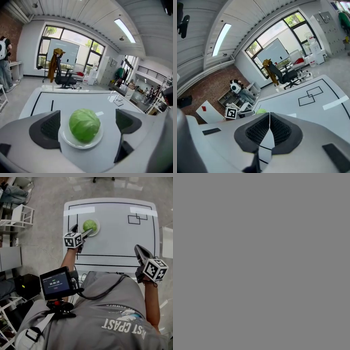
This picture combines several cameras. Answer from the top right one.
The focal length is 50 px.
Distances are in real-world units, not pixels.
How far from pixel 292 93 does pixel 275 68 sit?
1380 mm

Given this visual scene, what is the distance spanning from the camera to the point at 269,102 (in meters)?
0.53

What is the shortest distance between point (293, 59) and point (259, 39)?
2102mm

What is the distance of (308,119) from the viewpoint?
0.627 feet

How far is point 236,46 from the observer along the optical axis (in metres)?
2.49

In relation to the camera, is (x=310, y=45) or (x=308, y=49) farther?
(x=308, y=49)

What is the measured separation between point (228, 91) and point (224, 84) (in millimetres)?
449

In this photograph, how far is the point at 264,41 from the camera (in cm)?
235.8

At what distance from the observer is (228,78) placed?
281.8 cm

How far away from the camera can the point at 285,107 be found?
35.0 cm

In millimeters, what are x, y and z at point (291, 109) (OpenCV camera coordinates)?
(174, 148, 310)

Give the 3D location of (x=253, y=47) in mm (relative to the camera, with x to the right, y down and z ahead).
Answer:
(-623, -2152, 2717)

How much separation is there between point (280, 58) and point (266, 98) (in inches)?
78.80

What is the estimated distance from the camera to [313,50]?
4.370ft

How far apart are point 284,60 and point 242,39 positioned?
240.5cm

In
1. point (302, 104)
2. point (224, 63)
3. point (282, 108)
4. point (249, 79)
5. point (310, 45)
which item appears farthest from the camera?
point (249, 79)

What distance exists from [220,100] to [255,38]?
3411mm

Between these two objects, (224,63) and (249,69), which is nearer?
(224,63)

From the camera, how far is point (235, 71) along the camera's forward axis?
3279 millimetres

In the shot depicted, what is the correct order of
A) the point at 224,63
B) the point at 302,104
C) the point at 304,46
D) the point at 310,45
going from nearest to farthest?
the point at 302,104 < the point at 310,45 < the point at 304,46 < the point at 224,63

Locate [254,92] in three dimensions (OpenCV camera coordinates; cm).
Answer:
(-57.1, 40.6, 347.9)

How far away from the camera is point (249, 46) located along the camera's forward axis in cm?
273.1
